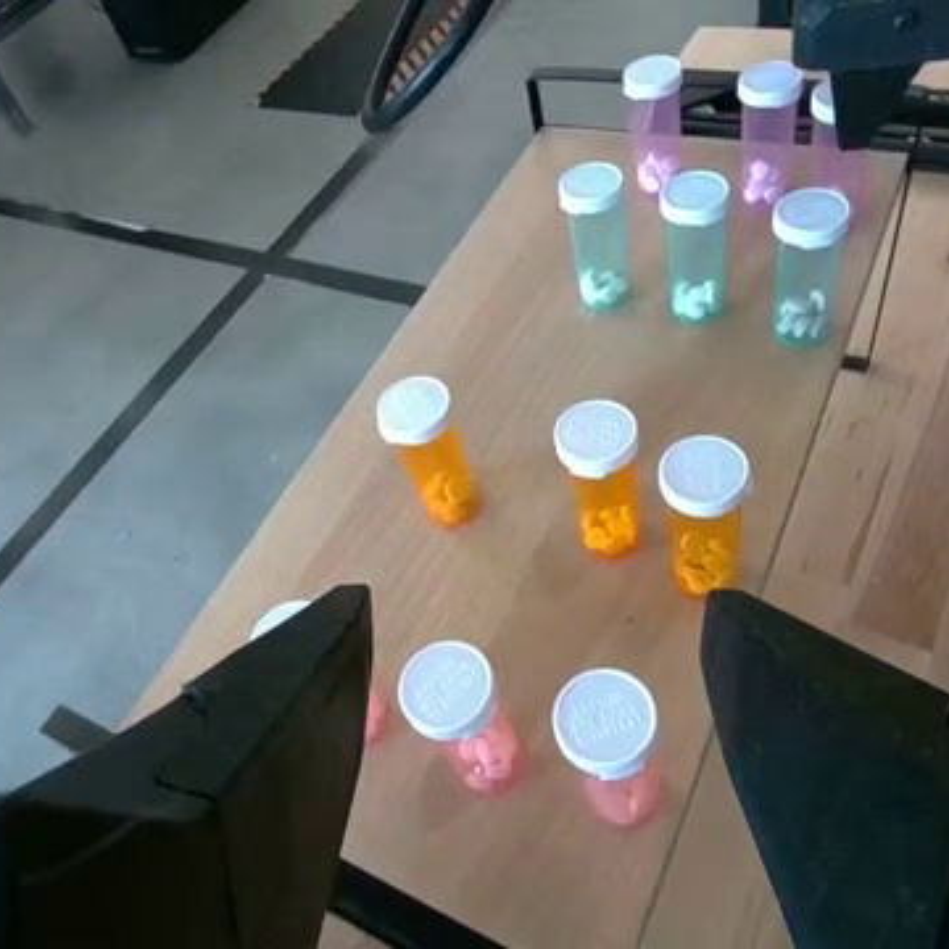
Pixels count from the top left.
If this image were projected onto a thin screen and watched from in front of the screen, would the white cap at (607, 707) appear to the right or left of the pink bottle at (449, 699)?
right
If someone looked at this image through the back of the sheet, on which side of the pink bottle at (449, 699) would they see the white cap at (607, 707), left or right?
left
